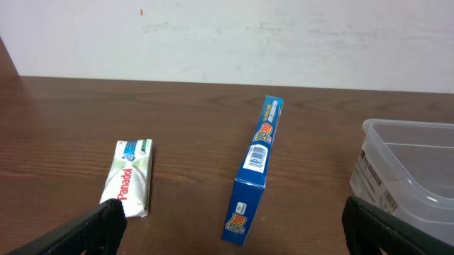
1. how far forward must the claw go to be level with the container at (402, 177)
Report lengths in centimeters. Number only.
9.9
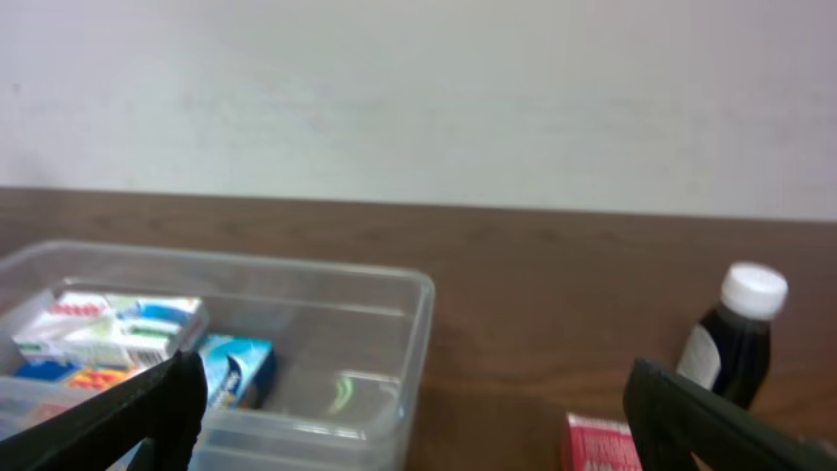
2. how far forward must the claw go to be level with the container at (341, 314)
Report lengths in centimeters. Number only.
18.4
